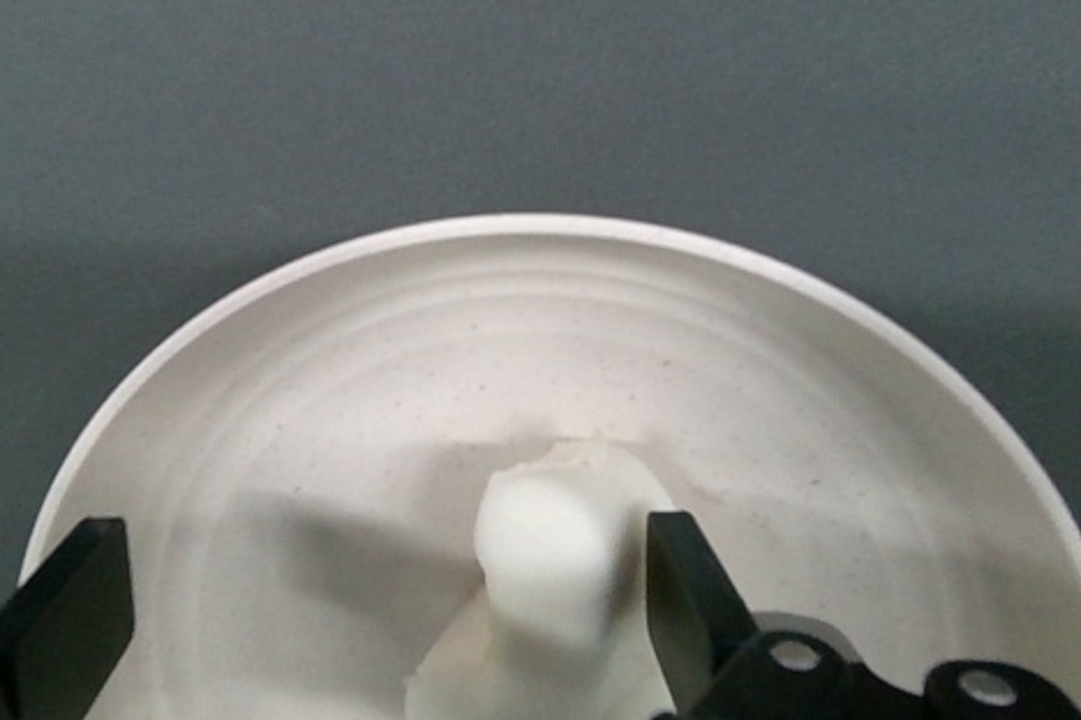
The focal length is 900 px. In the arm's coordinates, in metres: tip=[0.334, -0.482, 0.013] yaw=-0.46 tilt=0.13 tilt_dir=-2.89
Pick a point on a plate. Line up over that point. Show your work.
Plate: at (294, 458)
Going straight down, the gripper lands at: (405, 529)
Gap right in the image ≈ -0.022 m
Gap up in the image ≈ 0.016 m
Image right, in the arm's axes = (cos(yaw), sin(yaw)) = (cos(-0.46), sin(-0.46)) = (0.896, -0.444)
Image up, in the arm's axes = (-sin(yaw), cos(yaw)) = (0.444, 0.896)
Move = gap right × image right + gap up × image up = -0.022 × (0.896, -0.444) + 0.016 × (0.444, 0.896) = (-0.013, 0.024) m
Goal = tip + move = (0.334, -0.482) + (-0.013, 0.024) = (0.321, -0.458) m
Distance to move = √((-0.013)² + 0.024²) = 0.027 m
Lined up already (within 0.02 m)? 0.027 ≥ 0.02, so no
